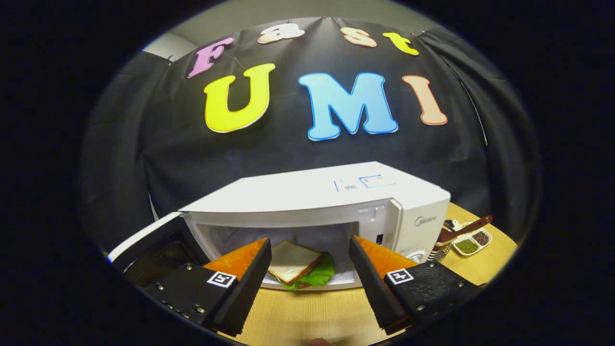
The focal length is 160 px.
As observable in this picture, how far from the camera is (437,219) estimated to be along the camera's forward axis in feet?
0.432

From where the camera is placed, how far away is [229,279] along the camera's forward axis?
62 mm

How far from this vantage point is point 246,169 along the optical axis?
49.8cm

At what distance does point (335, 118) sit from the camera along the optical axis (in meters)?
0.481

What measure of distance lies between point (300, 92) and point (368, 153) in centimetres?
34.1

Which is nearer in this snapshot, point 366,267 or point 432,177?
point 366,267

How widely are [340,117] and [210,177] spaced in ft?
1.754

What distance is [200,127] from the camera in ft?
1.539

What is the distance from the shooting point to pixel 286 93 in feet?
1.518

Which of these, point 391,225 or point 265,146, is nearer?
point 391,225

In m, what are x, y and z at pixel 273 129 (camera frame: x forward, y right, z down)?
(0.480, -0.120, -0.178)

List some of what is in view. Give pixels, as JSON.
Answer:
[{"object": "microwave oven", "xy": [317, 202]}, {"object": "wooden bench", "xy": [307, 317]}, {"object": "brown-handled utensil", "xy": [463, 229]}]

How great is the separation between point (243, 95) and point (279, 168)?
1.124 feet

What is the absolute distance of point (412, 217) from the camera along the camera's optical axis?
0.432ft

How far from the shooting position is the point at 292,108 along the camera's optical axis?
47.2 cm

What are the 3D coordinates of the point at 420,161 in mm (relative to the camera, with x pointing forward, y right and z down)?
(493, 439, -65)

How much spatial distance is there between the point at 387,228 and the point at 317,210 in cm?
8.9

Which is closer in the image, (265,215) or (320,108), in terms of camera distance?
(265,215)
